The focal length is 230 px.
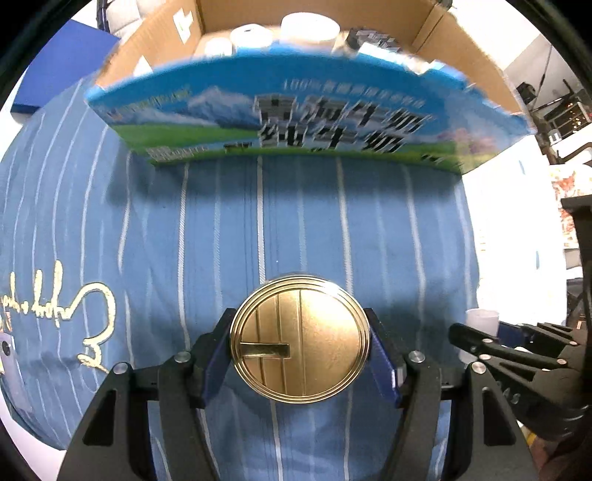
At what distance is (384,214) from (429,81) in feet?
0.382

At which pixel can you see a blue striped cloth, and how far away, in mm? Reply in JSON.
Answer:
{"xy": [259, 228], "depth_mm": 170}

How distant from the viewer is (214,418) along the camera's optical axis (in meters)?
0.149

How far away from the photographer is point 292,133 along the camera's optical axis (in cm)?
14.8

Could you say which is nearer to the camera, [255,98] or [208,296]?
[255,98]

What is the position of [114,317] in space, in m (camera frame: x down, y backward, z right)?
(0.061, -0.150, -0.167)

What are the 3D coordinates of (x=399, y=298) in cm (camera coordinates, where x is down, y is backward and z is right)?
(3.9, -17.4, 8.5)

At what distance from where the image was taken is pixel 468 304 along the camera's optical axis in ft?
0.589

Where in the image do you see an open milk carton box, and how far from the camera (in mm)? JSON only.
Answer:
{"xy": [303, 121], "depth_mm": 136}

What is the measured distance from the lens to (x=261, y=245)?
0.169 m

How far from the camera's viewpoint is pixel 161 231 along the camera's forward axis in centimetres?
16.3

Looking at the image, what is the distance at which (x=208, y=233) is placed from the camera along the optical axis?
0.167 metres

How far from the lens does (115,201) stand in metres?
0.160

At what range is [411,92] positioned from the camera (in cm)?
9.5

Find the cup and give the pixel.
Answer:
[480, 320]

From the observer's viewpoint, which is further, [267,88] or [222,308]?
[222,308]

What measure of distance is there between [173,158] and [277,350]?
0.172 m

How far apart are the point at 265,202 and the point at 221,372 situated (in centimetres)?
12.7

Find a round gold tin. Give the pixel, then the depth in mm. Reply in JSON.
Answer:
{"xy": [299, 339], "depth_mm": 95}

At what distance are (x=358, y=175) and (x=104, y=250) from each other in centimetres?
24.4

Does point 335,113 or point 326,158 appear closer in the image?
point 335,113
